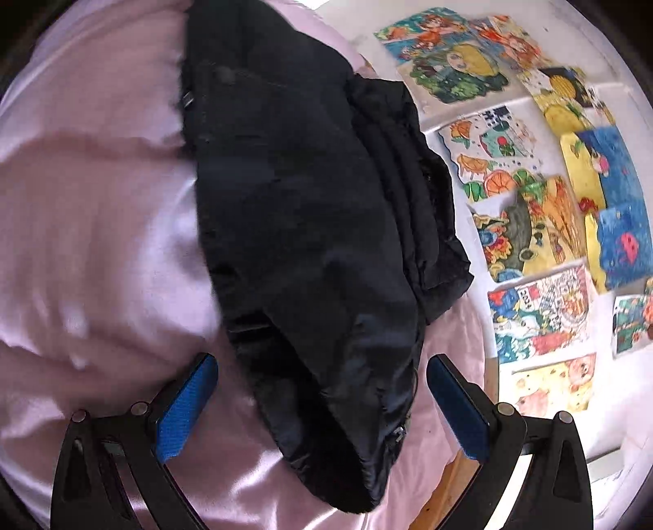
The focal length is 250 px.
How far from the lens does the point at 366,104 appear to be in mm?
346

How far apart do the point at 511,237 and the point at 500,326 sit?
285 mm

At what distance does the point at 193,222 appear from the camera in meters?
0.09

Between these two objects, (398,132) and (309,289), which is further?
(398,132)

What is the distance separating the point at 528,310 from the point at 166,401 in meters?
0.87

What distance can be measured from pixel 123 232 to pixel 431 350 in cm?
41.7

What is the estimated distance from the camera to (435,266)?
383 mm

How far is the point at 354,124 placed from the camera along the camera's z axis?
33.1 cm

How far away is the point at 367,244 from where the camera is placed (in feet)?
0.41

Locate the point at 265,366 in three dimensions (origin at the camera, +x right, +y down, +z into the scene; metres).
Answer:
(-0.023, 0.034, 0.096)

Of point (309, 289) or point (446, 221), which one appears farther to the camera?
point (446, 221)

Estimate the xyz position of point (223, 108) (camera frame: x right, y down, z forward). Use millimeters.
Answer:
(-46, -81, 89)

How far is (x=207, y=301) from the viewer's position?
0.09 metres

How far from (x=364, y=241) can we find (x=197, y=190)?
0.266 ft

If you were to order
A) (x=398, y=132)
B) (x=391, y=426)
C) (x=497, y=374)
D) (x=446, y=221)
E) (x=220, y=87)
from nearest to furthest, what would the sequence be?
(x=220, y=87)
(x=391, y=426)
(x=398, y=132)
(x=446, y=221)
(x=497, y=374)

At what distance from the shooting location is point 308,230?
0.352 ft

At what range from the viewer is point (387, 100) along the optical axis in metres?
0.40
